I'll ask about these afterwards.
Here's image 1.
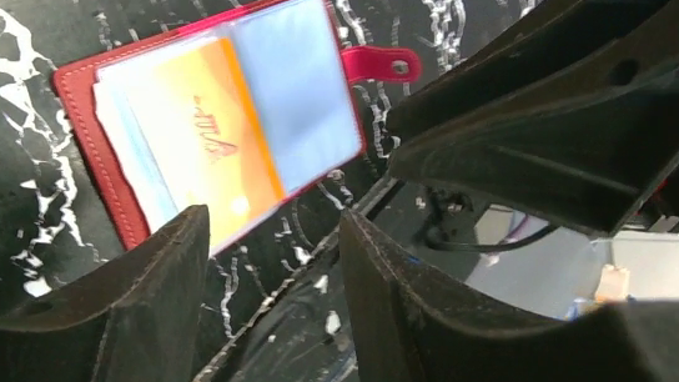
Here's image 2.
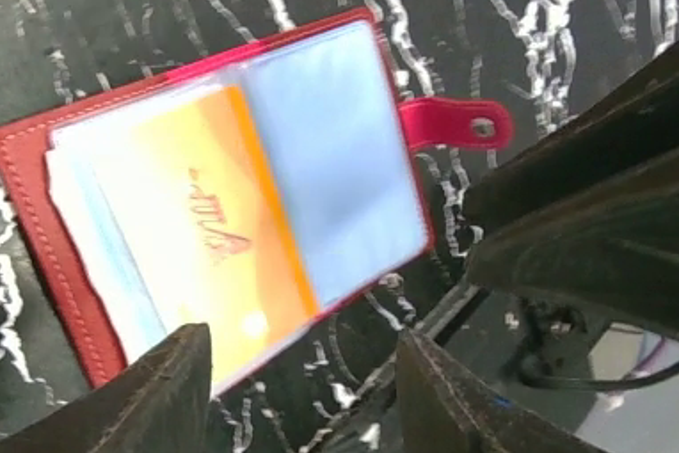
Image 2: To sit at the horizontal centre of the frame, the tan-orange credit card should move right.
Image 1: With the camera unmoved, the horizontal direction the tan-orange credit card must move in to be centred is right.
